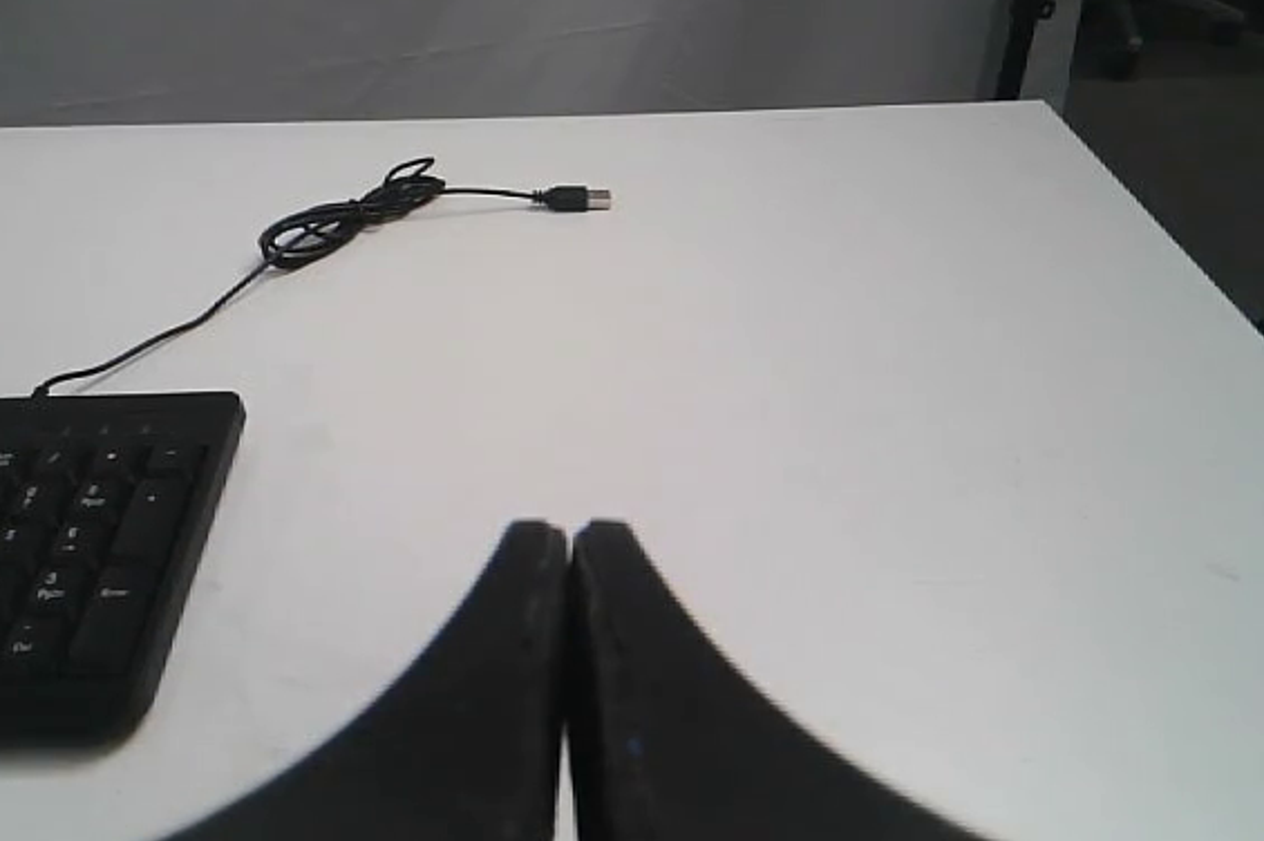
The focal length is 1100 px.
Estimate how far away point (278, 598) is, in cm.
34.7
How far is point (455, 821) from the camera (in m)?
0.061
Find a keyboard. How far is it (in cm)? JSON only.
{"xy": [25, 533], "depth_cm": 33.9}
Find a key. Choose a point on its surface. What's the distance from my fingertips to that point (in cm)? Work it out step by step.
Where the fingertips would meet: at (568, 657), depth ≈ 12.0 cm
Key: at (110, 629), depth ≈ 31.1 cm
Ahead = object depth − fingertip depth = 31.1 − 12.0 = 19.1 cm
Right of the fingertips ≈ -12.6 cm
Down from the fingertips ≈ 4.5 cm
Straight-line distance = √(ahead² + right² + down²) = √(19.1² + (-12.6)² + 4.5²) = 23.3 cm
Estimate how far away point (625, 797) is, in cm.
6.5
